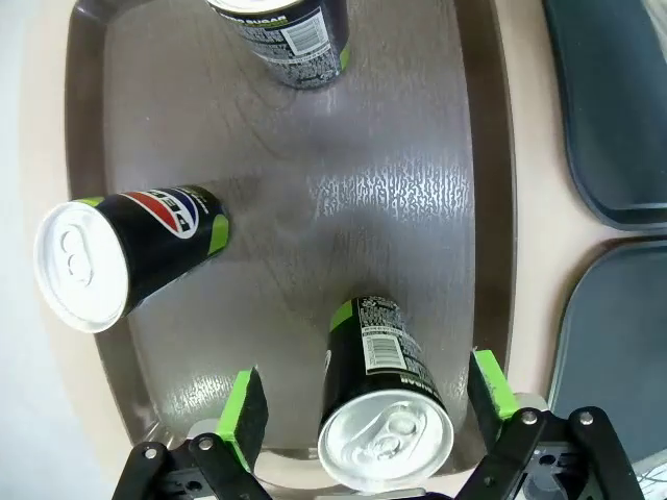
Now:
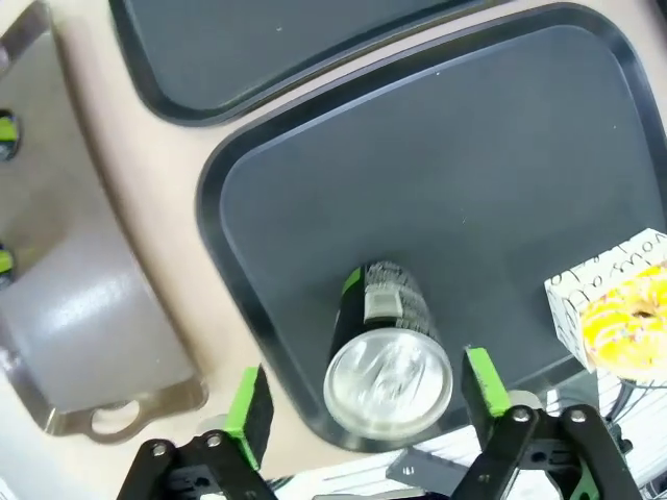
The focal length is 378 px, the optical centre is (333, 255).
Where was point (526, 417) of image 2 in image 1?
on the gripper
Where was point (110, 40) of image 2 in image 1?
[534, 59]
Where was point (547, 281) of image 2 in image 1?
out of view
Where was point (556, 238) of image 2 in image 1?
out of view
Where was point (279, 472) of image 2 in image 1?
out of view
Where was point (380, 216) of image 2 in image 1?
[649, 340]
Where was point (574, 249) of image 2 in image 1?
out of view
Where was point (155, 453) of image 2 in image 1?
on the gripper
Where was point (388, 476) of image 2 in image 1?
out of view
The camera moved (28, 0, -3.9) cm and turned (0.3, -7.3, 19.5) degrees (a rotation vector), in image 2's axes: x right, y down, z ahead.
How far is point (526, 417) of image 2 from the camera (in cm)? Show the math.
Same point in image 1: it moves with the camera, so can't triangulate
Depth ≈ 9.0 cm
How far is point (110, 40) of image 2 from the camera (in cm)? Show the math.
Same point in image 1: (534, 59)
Lens distortion: too large to triangulate
Depth ≈ 22.6 cm
